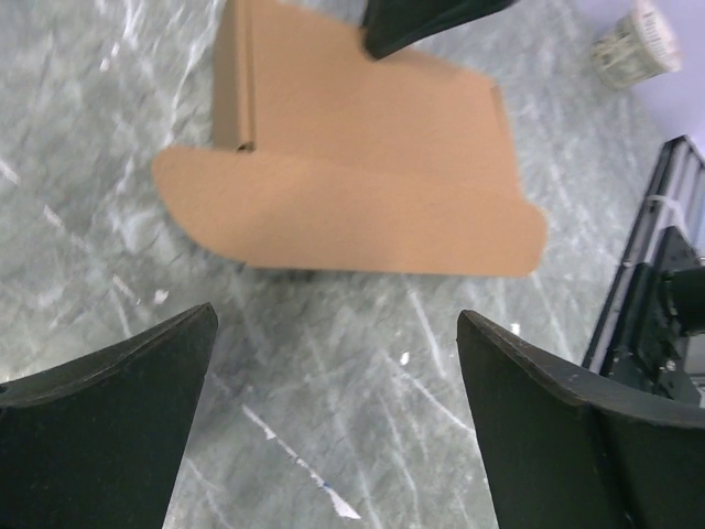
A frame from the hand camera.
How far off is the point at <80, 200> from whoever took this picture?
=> Roughly 0.194 meters from the viewpoint.
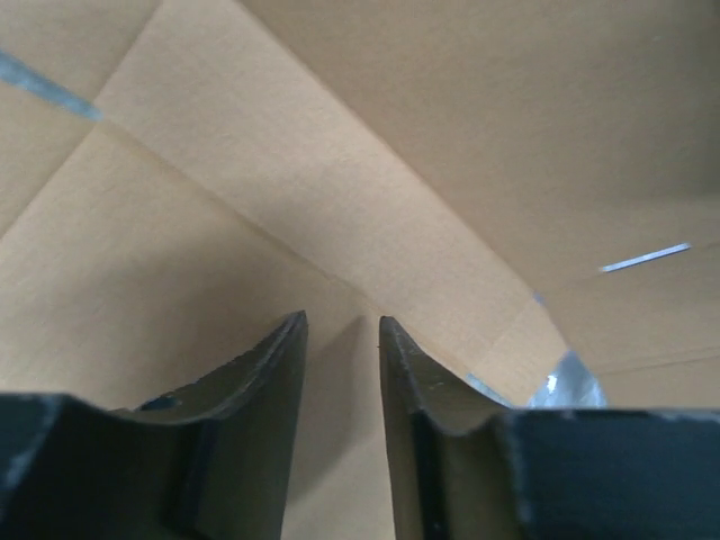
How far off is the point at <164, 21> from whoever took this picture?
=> Roughly 0.127 meters from the viewpoint.
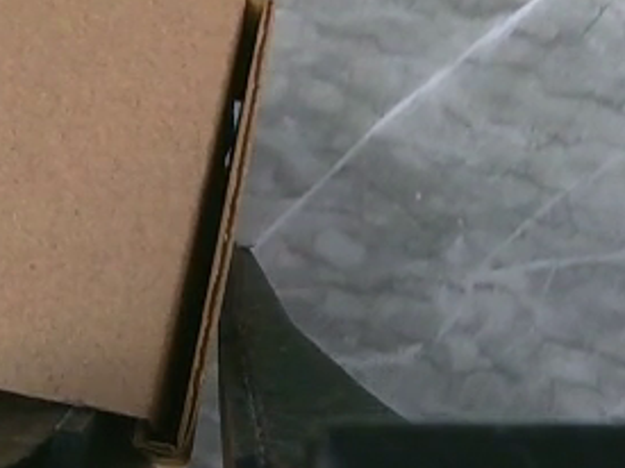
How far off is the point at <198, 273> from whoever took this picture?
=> Roughly 0.097 meters from the viewpoint.
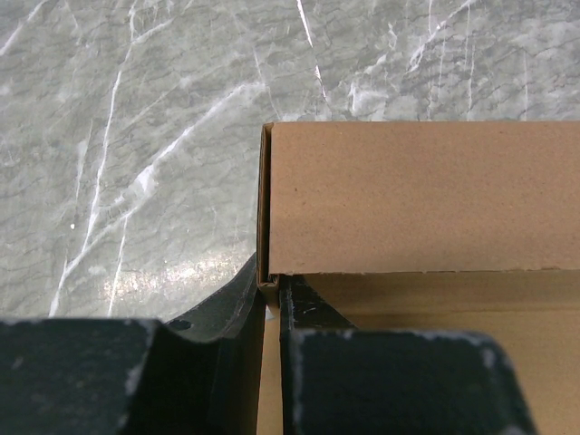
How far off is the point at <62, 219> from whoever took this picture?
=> Roughly 0.197 meters from the viewpoint.
